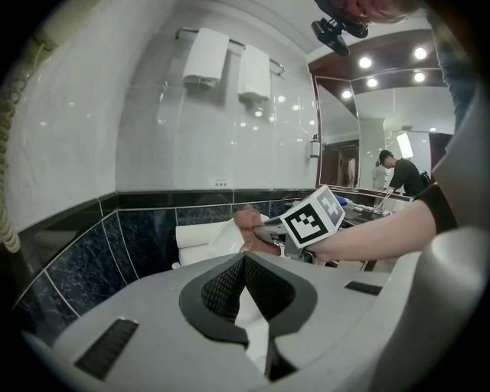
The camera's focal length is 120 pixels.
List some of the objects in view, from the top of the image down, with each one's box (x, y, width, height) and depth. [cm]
wall soap dispenser: [309, 135, 11, 23]; 67.4 cm
white rolled towel: [176, 222, 51, 27]; 37.7 cm

